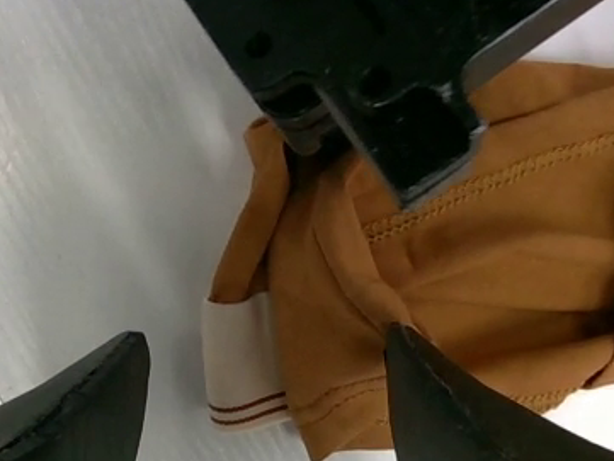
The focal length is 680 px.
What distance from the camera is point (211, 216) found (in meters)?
0.173

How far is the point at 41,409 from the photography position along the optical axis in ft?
0.313

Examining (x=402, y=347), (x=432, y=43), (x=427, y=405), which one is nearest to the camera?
(x=432, y=43)

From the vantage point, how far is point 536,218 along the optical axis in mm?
177

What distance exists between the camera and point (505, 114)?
179 mm

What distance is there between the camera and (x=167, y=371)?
6.91 inches

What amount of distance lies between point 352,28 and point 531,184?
0.388 ft

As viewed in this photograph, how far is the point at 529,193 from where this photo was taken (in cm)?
17.7

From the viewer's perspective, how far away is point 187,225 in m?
0.172

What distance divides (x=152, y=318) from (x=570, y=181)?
11.5cm

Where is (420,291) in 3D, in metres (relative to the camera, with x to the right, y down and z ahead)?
(0.029, 0.016, 0.173)

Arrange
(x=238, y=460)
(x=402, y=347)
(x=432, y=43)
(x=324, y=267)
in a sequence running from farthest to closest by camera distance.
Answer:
(x=238, y=460)
(x=324, y=267)
(x=402, y=347)
(x=432, y=43)

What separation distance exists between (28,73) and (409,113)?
0.394ft

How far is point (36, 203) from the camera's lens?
16.4 cm

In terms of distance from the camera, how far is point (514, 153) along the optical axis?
0.176 meters

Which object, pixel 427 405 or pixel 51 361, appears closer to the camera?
pixel 427 405

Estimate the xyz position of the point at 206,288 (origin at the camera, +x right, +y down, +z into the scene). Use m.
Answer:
(-0.026, 0.015, 0.175)

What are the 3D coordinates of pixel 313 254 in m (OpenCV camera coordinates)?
(0.002, 0.006, 0.157)

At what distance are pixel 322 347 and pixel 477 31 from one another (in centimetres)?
10.5

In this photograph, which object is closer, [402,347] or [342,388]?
[402,347]

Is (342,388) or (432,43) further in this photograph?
(342,388)

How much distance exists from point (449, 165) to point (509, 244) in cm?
10.7

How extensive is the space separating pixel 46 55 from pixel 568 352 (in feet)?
0.496
